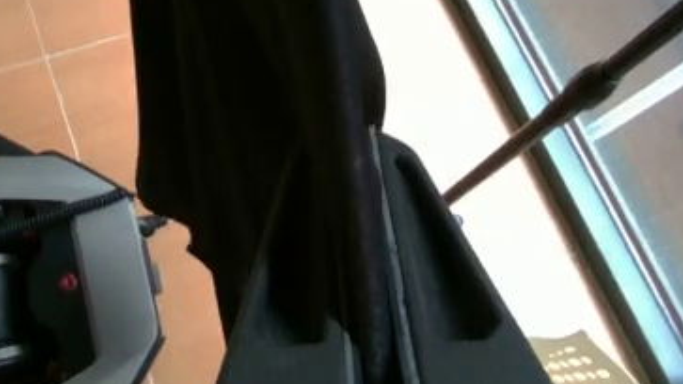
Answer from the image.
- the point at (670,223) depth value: 132 cm
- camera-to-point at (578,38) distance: 135 cm
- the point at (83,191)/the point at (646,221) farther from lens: The point at (646,221)
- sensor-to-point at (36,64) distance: 124 cm
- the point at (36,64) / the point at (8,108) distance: 11 cm
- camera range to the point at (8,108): 121 cm
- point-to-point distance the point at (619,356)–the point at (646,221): 30 cm
